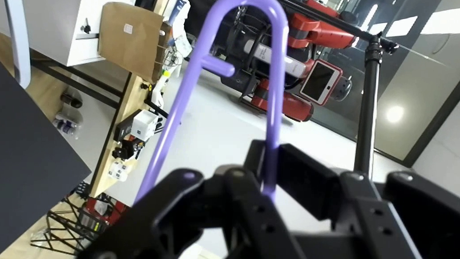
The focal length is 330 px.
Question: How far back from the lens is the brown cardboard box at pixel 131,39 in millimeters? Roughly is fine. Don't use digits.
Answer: One thousand three hundred sixty-nine millimetres

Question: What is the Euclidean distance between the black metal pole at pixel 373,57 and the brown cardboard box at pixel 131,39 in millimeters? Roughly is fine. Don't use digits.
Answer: One thousand three millimetres

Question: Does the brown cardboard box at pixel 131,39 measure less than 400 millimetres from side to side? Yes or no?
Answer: Yes

